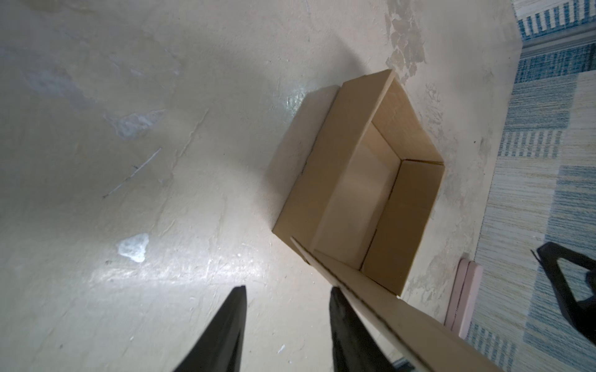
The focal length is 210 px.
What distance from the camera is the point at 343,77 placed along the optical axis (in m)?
0.208

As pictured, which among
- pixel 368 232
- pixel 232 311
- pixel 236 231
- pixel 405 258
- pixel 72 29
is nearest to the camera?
pixel 232 311

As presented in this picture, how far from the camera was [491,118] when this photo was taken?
48.0 centimetres

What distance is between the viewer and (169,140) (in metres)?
0.133

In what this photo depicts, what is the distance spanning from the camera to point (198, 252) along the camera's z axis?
0.151 meters

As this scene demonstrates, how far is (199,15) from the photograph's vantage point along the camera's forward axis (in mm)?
134

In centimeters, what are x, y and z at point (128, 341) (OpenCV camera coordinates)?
(-10.3, 9.7, 13.4)

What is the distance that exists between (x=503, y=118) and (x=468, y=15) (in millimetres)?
317

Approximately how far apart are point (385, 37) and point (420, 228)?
0.677ft

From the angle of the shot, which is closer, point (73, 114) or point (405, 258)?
point (73, 114)

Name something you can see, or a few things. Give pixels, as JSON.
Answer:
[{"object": "plain brown cardboard box", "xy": [355, 167]}]

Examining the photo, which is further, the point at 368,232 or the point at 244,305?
the point at 368,232

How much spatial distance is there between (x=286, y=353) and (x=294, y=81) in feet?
0.804

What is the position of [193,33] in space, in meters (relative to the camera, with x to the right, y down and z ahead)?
(-0.060, -0.089, 0.134)

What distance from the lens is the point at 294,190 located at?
187 mm

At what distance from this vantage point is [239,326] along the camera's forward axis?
0.084m

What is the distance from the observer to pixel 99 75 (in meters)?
0.112

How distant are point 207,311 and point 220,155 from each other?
112 millimetres
